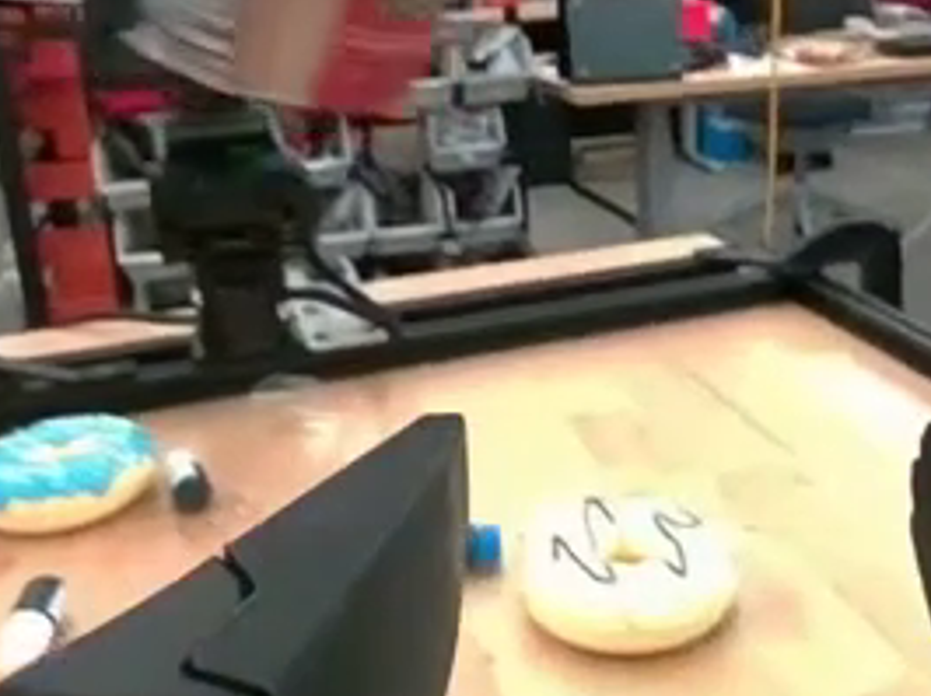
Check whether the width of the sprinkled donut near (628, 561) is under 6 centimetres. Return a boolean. false
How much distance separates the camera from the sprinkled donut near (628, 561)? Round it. The sprinkled donut near (628, 561) sits about 43 centimetres away.
